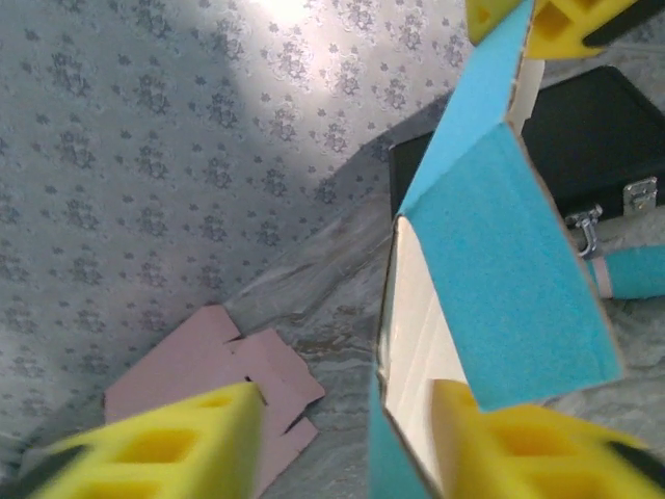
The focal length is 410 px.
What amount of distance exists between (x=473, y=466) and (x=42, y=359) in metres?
0.733

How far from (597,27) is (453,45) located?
59.1cm

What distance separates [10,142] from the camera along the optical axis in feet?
1.547

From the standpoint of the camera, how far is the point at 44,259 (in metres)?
0.545

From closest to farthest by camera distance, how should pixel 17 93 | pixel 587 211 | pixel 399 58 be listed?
pixel 587 211, pixel 17 93, pixel 399 58

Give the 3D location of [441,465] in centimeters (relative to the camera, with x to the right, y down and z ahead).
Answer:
(2.0, 4.2, 7.8)

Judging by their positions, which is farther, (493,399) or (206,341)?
(206,341)

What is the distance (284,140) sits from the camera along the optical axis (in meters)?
0.598

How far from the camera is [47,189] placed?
1.667 feet

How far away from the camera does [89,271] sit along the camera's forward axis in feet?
1.889

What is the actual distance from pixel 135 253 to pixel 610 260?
58.4cm

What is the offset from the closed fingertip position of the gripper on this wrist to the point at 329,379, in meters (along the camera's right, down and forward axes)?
(-0.010, 0.112, 0.369)

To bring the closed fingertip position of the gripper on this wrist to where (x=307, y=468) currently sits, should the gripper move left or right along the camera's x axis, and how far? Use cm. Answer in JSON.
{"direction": "left", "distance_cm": 3.2}

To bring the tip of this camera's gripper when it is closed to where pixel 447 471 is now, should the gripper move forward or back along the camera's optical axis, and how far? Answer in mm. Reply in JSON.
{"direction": "back", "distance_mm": 19}

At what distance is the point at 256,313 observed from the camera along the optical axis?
1.967 ft

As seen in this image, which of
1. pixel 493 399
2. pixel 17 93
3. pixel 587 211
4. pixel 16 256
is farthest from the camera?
pixel 16 256

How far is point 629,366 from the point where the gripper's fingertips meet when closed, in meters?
0.343

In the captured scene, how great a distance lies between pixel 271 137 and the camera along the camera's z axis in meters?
0.588

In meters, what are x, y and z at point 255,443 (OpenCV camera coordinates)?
(-0.017, 0.040, 0.083)

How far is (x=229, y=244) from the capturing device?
2.106 ft

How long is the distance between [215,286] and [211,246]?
0.073 m

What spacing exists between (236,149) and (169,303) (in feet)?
0.882

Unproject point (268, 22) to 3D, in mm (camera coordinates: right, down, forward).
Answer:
(-88, -291, 518)

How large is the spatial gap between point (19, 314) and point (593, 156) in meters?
0.748

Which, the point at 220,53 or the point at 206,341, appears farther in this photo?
the point at 206,341

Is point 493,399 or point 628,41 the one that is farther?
point 628,41

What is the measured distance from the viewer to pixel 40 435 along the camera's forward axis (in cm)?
65.8
